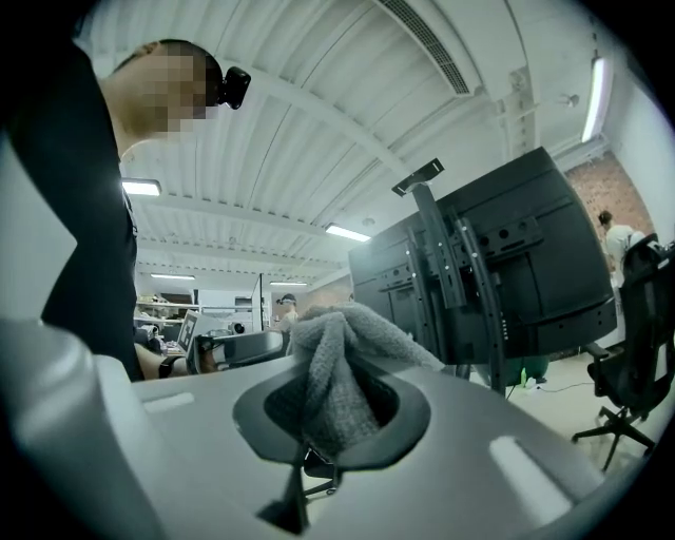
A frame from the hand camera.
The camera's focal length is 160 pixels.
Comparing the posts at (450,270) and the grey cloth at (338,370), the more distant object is the posts.
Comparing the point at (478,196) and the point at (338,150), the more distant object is the point at (338,150).
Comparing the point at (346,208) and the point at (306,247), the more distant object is the point at (306,247).
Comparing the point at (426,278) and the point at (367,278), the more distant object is the point at (367,278).
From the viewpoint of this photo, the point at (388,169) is 1783 millimeters away.
